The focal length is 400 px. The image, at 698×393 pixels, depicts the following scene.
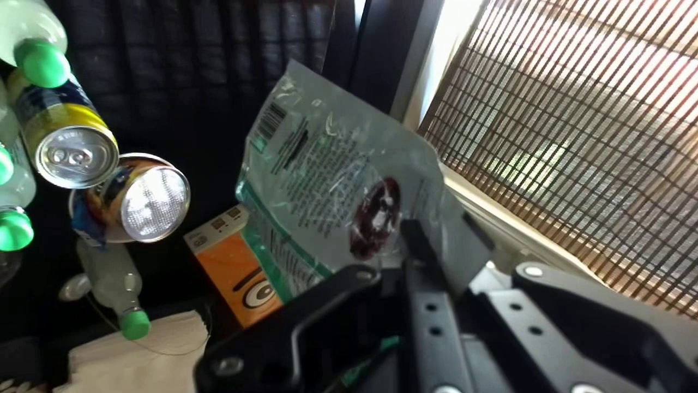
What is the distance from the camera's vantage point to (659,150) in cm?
71.7

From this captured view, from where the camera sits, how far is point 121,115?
0.456m

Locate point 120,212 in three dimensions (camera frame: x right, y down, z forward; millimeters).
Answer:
(-232, 13, 402)

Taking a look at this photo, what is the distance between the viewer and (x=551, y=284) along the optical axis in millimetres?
114

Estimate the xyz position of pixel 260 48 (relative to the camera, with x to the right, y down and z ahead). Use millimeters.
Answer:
(-121, -198, 528)

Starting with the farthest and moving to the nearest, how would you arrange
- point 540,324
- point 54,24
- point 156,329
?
1. point 156,329
2. point 54,24
3. point 540,324

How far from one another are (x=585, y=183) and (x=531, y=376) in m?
0.848

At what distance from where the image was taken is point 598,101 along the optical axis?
76.3cm

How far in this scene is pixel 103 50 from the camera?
41.3cm

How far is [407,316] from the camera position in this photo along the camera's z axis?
0.310 feet

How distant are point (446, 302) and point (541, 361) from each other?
0.026 metres

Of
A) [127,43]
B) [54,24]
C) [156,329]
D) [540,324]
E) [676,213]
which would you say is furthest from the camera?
[676,213]

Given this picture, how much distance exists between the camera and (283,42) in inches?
21.44

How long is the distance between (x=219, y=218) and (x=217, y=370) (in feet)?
1.793

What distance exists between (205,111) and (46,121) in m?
0.234

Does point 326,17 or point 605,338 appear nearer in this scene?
point 605,338

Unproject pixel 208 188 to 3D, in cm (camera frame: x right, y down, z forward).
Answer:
(-21.0, -1.5, 58.3)

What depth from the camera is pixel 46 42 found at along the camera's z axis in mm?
260

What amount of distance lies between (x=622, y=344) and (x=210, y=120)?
0.520 m

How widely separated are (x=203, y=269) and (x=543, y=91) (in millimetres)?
728

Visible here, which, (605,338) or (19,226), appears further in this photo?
(19,226)

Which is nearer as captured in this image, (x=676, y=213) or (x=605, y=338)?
(x=605, y=338)

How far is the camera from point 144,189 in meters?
0.413
